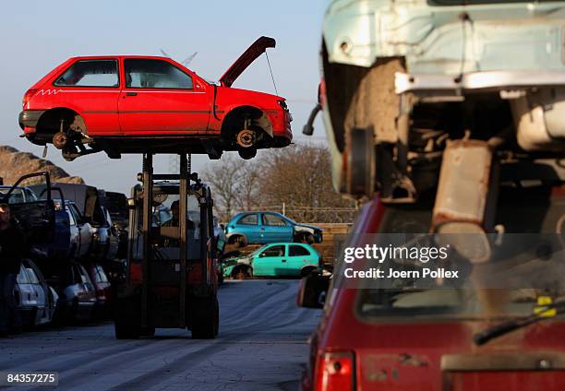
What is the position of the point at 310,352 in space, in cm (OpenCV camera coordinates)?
(13, 71, 578)

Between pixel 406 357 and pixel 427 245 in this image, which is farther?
pixel 427 245

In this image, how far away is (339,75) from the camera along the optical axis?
20.8ft

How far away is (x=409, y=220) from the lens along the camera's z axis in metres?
6.00

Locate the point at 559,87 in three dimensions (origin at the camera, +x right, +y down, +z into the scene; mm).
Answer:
(1210, -473, 5613)

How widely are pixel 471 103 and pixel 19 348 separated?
1150 cm

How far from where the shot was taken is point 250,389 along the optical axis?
36.7 ft

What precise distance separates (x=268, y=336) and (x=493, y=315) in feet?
47.3

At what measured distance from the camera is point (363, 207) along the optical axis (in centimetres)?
630

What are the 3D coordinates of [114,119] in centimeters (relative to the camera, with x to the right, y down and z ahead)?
(-239, -108, 1831)

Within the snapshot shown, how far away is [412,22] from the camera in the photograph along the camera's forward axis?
18.8 ft

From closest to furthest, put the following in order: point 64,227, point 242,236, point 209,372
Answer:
1. point 209,372
2. point 64,227
3. point 242,236

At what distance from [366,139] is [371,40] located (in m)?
0.49

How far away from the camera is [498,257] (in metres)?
5.80

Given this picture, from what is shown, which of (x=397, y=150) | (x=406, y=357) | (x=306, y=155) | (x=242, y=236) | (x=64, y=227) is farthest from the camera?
(x=306, y=155)

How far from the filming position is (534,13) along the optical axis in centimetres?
570

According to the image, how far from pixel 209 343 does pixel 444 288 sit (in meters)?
12.2

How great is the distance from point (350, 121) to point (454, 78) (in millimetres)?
956

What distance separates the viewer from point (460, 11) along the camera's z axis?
5.73 metres

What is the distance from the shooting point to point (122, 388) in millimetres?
11148

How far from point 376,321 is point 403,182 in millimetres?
770

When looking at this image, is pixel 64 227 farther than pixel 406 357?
Yes
